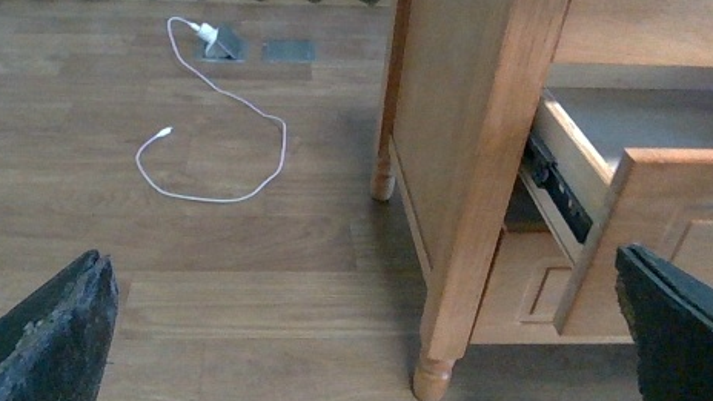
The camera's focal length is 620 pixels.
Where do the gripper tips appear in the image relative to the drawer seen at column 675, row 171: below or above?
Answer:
Below.
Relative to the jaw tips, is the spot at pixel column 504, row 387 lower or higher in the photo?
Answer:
Lower.
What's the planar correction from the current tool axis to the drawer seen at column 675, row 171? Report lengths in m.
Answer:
Right by 0.195 m; down by 0.106 m.
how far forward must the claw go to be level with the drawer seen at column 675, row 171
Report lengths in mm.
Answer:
~202 mm.
